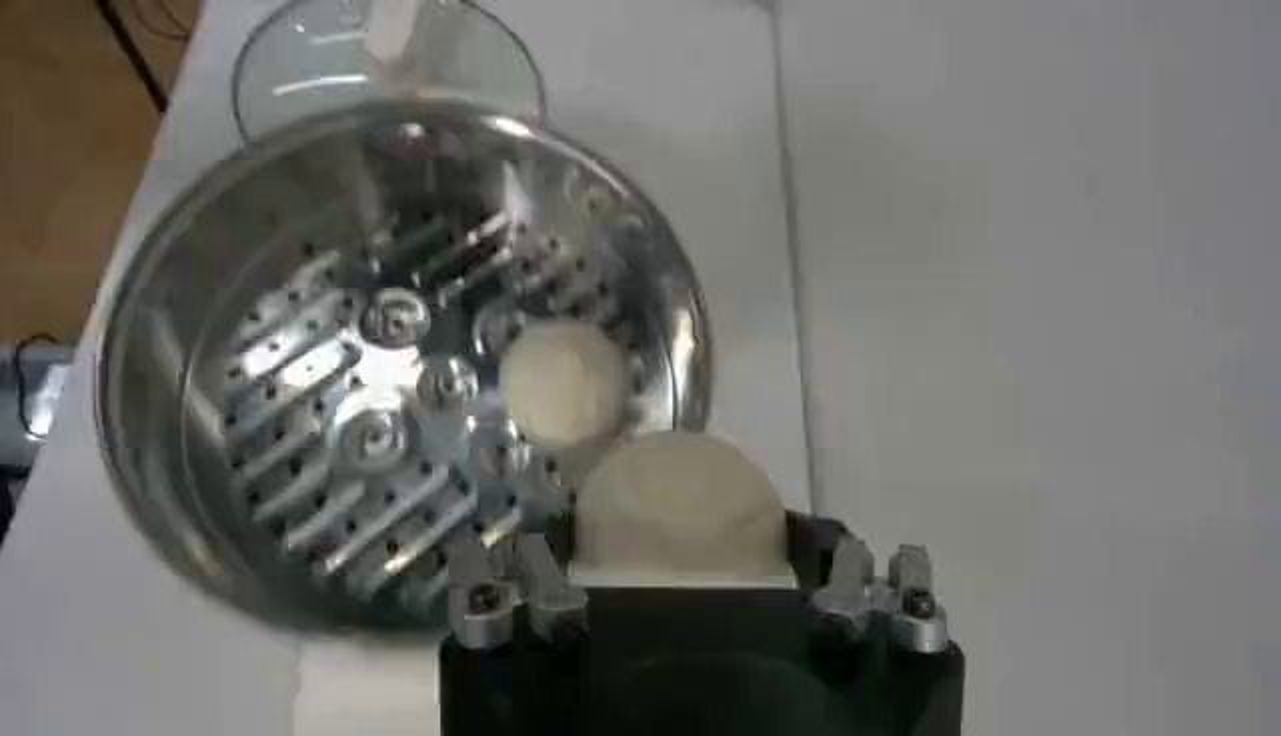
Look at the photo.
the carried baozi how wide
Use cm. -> I'd estimate 6.1 centimeters.
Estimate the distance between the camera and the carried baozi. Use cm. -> 19.5 centimeters, roughly.
